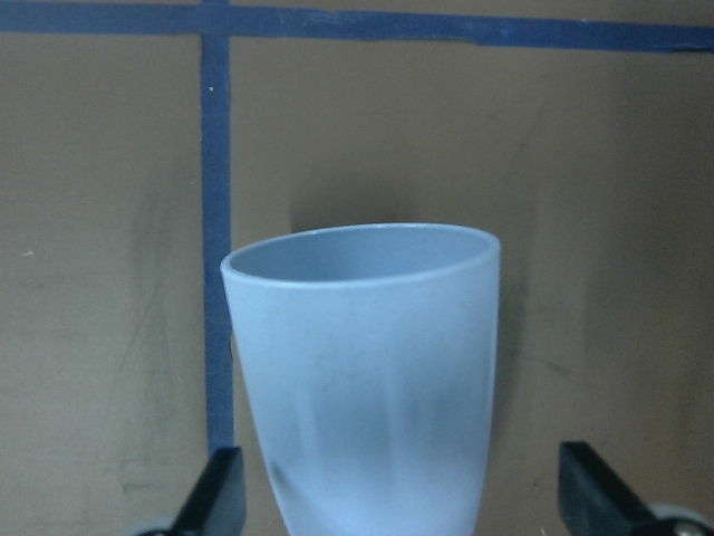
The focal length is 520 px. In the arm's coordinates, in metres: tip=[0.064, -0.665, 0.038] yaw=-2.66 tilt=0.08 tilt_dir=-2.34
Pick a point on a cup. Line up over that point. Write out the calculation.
Cup: pixel (365, 323)
Where the gripper would land: (397, 456)
Gap right in the picture ≈ -0.012 m
Gap up in the picture ≈ 0.049 m
Picture right, in the arm's axes = (cos(yaw), sin(yaw)) = (cos(-2.66), sin(-2.66)) = (-0.886, -0.463)
Picture up, in the arm's axes = (-sin(yaw), cos(yaw)) = (0.463, -0.886)
Move = gap right × picture right + gap up × picture up = -0.012 × (-0.886, -0.463) + 0.049 × (0.463, -0.886) = (0.033, -0.038) m
New position = tip + move = (0.064, -0.665) + (0.033, -0.038) = (0.097, -0.703) m
Distance to move = √(0.033² + (-0.038)²) = 0.050 m
Lined up to begin with (within 0.02 m)? 0.050 ≥ 0.02, so no
